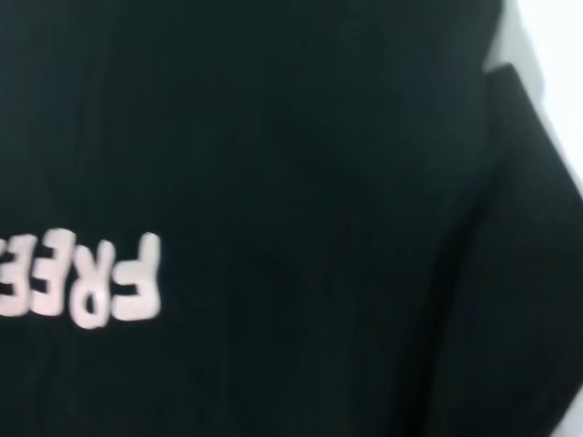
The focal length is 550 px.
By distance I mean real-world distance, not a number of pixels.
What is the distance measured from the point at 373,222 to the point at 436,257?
33 millimetres

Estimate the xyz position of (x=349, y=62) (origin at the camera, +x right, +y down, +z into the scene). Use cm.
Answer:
(2.6, -7.7, 27.2)

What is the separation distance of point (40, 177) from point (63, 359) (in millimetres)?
133

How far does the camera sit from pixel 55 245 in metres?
0.357

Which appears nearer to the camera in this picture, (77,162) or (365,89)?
(365,89)

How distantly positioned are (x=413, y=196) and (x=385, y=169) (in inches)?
0.75

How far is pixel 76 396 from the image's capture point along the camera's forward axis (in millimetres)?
311

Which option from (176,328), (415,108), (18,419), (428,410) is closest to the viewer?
(428,410)

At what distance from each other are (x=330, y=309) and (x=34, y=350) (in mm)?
206

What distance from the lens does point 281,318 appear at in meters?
0.253

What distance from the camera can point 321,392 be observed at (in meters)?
0.233

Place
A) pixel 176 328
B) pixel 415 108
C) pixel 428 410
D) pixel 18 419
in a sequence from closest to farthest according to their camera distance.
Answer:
pixel 428 410, pixel 415 108, pixel 176 328, pixel 18 419

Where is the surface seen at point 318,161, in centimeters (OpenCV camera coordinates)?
(1.0, -2.8, 26.6)

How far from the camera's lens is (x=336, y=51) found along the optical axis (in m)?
0.278

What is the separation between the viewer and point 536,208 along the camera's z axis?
0.207 metres

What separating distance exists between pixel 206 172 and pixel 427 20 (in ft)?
0.448

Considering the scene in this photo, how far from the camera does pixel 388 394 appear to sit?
218 mm

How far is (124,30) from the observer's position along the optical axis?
379 mm

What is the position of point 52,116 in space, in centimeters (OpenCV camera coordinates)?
(-17.5, -7.3, 39.8)

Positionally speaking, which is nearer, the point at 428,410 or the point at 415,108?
the point at 428,410

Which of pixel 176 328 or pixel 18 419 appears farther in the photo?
pixel 18 419

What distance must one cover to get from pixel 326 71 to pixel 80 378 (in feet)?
0.709

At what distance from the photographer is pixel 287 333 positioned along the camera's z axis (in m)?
0.250
